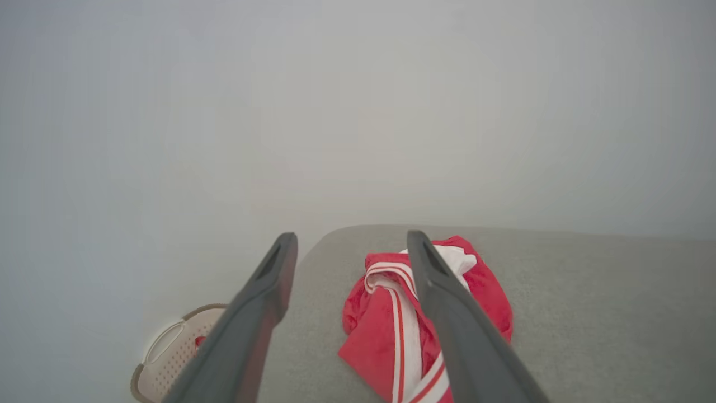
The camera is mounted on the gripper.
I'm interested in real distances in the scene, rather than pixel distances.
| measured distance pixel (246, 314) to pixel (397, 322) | 0.200 meters. |
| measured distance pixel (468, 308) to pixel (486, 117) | 0.505 meters. |
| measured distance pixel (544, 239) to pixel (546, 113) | 0.225 meters. |
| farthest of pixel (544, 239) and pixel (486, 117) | Pixel (486, 117). |
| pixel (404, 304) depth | 0.249 meters. |
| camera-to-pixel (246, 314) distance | 0.068 meters. |
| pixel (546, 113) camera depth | 0.467 meters. |
